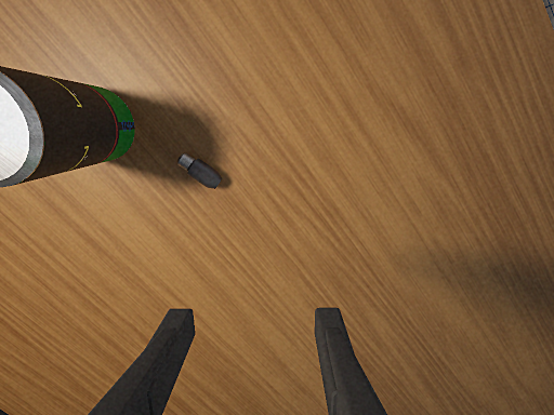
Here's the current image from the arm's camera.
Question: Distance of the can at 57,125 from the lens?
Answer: 16.3 centimeters or so.

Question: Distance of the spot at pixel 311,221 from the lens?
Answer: 30.0 centimeters or so.

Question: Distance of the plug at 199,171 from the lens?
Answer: 26.1 centimeters or so.

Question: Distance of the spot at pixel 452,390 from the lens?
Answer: 37.9 centimeters or so.

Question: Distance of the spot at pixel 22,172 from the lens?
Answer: 15.5 centimeters or so.

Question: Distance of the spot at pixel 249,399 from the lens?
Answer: 36.8 centimeters or so.

